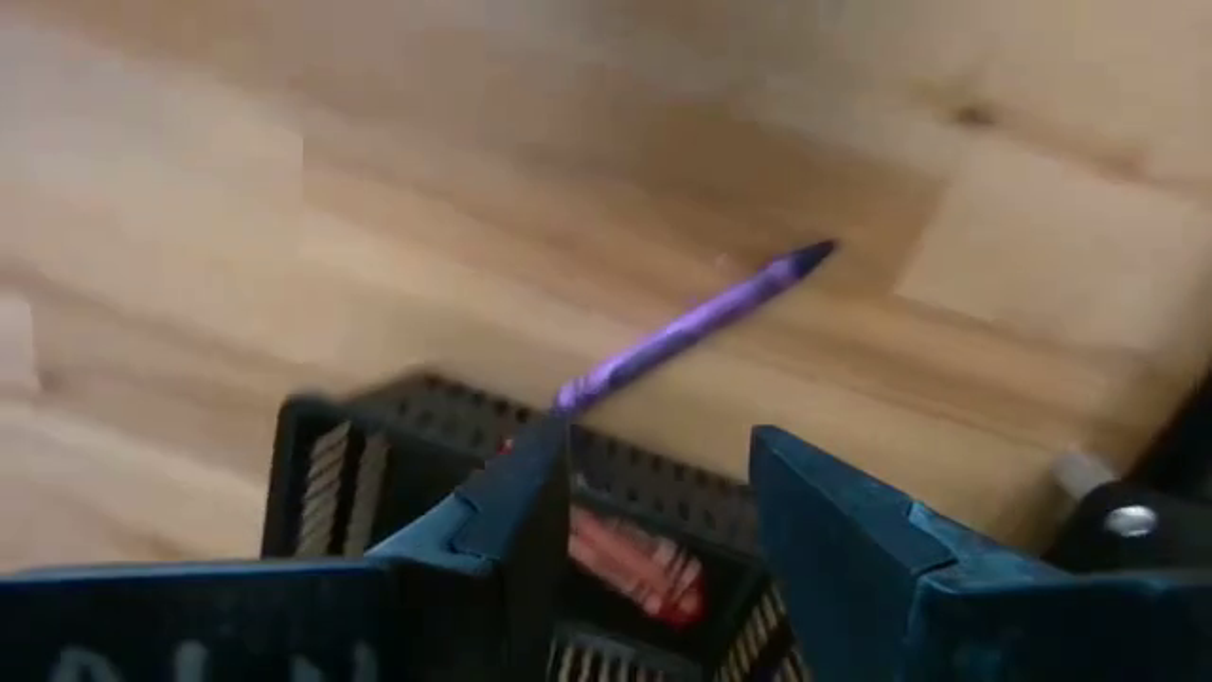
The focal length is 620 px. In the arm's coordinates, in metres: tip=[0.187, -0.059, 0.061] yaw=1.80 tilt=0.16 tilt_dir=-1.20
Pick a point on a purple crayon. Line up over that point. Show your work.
Purple crayon: at (788, 268)
Where the gripper would land: (694, 311)
Error right in the image ≈ 0.025 m
Error up in the image ≈ 0.014 m
Image right, in the arm's axes = (cos(yaw), sin(yaw)) = (cos(1.80), sin(1.80)) = (-0.227, 0.974)
Image up, in the arm's axes = (-sin(yaw), cos(yaw)) = (-0.974, -0.227)
Move = error right × image right + error up × image up = 0.025 × (-0.227, 0.974) + 0.014 × (-0.974, -0.227) = (-0.019, 0.021) m
Target = tip + move = (0.187, -0.059) + (-0.019, 0.021) = (0.168, -0.038) m
Distance to move = √((-0.019)² + 0.021²) = 0.028 m
Lined up already (within 0.02 m)? 0.028 ≥ 0.02, so no
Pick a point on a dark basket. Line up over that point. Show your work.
Dark basket: at (440, 419)
Where the gripper would land: (694, 311)
Error right in the image ≈ -0.062 m
Error up in the image ≈ -0.017 m
Image right, in the arm's axes = (cos(yaw), sin(yaw)) = (cos(1.80), sin(1.80)) = (-0.227, 0.974)
Image up, in the arm's axes = (-sin(yaw), cos(yaw)) = (-0.974, -0.227)
Move = error right × image right + error up × image up = -0.062 × (-0.227, 0.974) + (-0.017) × (-0.974, -0.227) = (0.031, -0.057) m
Target = tip + move = (0.187, -0.059) + (0.031, -0.057) = (0.218, -0.116) m
Distance to move = √(0.031² + (-0.057)²) = 0.065 m
Lined up already (within 0.02 m)? 0.065 ≥ 0.02, so no
